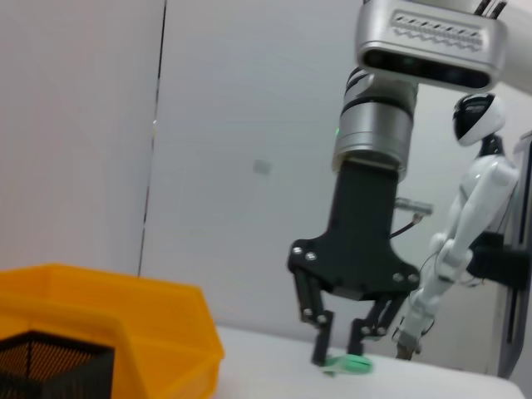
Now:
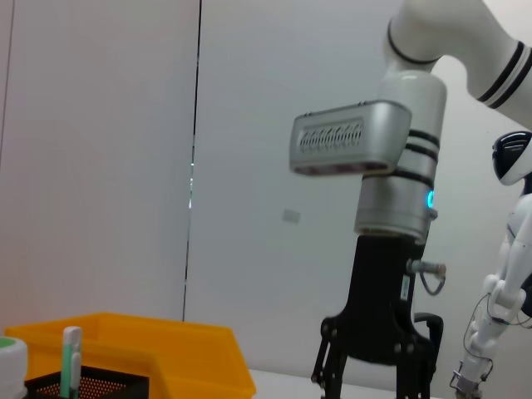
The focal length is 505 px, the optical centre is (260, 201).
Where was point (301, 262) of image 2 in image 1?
[269, 217]
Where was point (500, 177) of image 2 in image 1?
[459, 138]
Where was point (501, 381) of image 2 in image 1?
[438, 333]
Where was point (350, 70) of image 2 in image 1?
[334, 12]
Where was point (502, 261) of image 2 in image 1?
[451, 221]
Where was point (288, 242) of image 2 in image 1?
[256, 195]
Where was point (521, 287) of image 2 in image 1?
[469, 247]
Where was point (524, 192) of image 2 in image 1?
[480, 154]
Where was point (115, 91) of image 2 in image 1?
[72, 13]
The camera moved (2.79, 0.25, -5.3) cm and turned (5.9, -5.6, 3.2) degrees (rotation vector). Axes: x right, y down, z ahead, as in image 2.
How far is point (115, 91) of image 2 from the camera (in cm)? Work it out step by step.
Match in image 1: (72, 13)
Lens distortion: small
Corrected for the turn = (72, 13) rotated by (-5.9, 5.6, -3.2) degrees = (123, 84)
Parallax in x = 123 - 115 = 8 px, too small to triangulate
Depth by eye ≈ 73.4 cm
